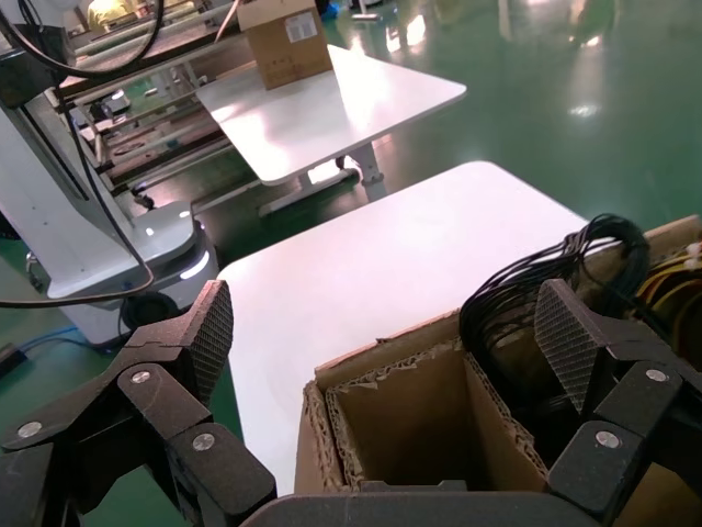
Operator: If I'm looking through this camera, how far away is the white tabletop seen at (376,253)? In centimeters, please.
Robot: ~82.9 centimeters.
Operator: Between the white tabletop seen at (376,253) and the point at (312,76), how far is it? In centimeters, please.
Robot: ~114.0 centimeters.
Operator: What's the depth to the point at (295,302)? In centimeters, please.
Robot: ~78.2 centimeters.
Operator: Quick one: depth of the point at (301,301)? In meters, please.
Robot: ~0.778 meters.
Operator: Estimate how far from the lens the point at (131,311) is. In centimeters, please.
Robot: ~183.1 centimeters.
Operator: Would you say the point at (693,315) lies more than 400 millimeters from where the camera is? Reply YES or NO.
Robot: NO.
